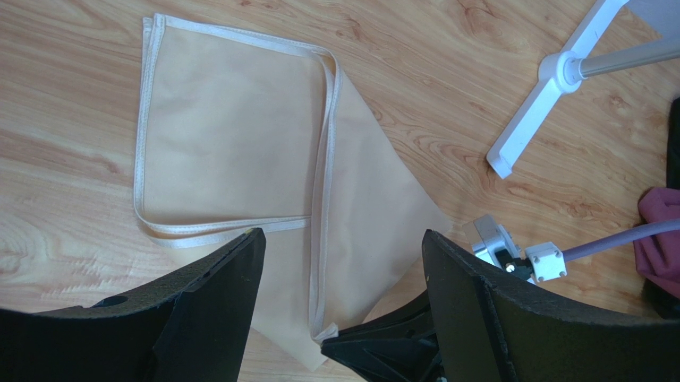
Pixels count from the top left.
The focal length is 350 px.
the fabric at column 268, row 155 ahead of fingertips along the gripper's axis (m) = 0.162
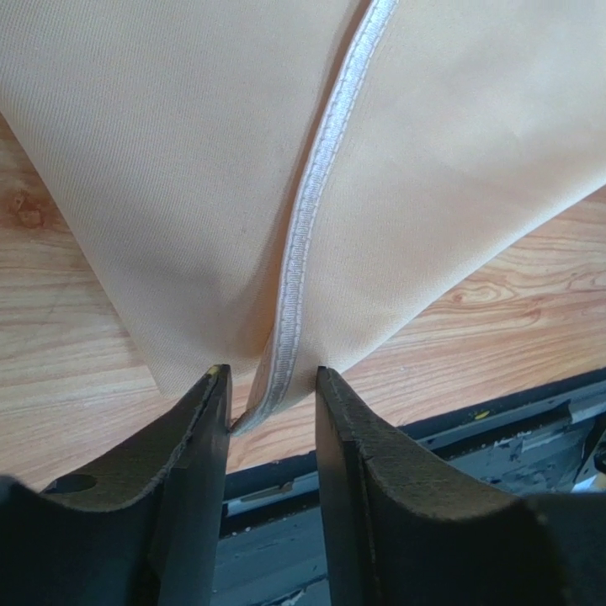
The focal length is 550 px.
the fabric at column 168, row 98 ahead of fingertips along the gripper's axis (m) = 0.045
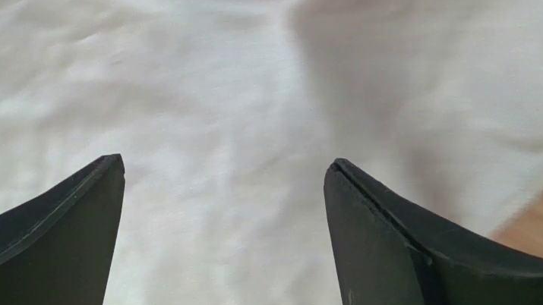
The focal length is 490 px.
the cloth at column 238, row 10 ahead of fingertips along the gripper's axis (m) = 0.131
